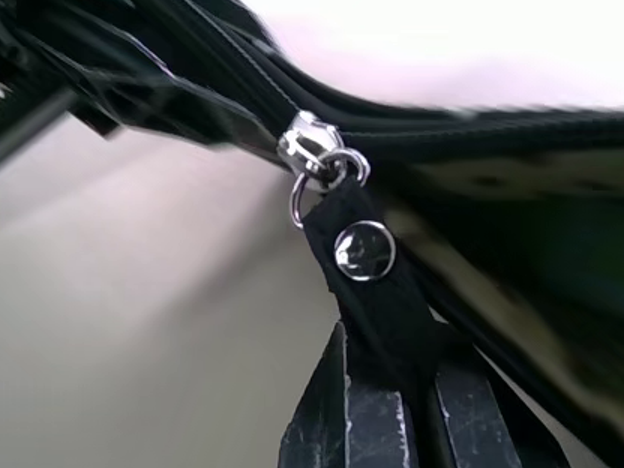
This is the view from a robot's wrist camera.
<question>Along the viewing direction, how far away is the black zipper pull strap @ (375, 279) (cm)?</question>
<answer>It's about 7.7 cm away.</answer>
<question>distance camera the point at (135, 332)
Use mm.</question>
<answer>Somewhere near 191 mm.</answer>
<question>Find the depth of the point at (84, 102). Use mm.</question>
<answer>The depth is 146 mm.</answer>
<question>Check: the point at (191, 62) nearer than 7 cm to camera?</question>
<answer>No.</answer>
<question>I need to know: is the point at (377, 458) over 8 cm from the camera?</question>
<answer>No.</answer>
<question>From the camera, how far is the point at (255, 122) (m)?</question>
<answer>Its depth is about 0.096 m.</answer>
